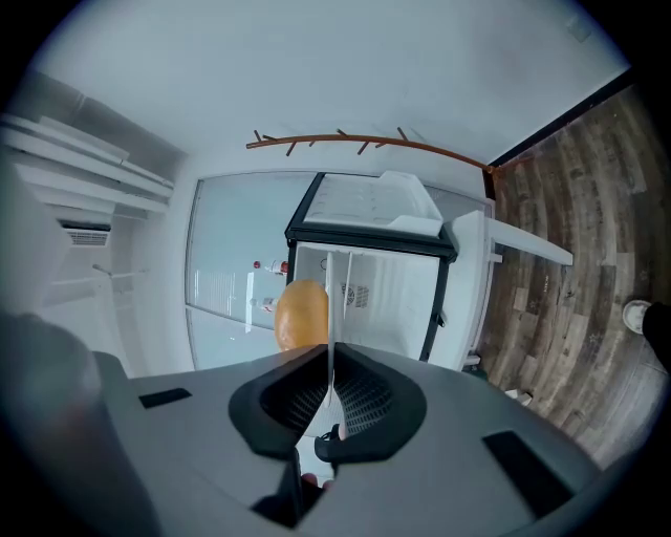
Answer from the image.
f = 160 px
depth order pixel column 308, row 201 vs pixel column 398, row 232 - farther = pixel column 308, row 201
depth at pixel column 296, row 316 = 12.9 centimetres
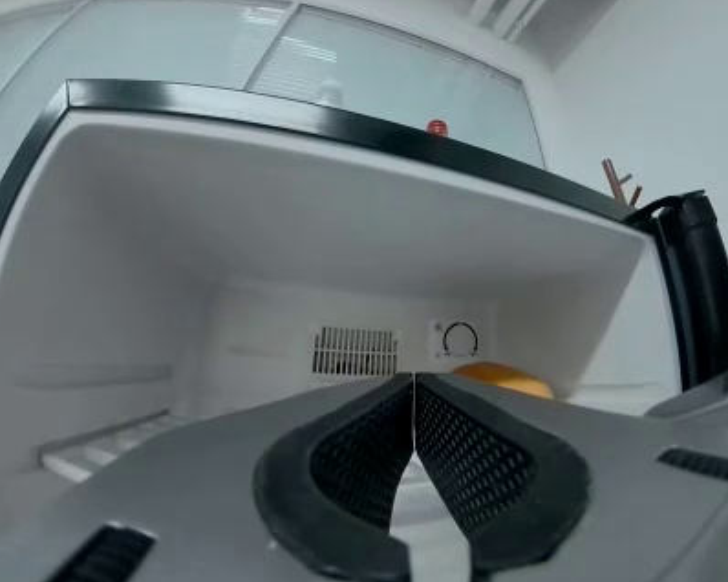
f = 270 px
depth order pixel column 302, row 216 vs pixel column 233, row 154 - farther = pixel column 302, row 216
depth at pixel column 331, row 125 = 10.4 centimetres
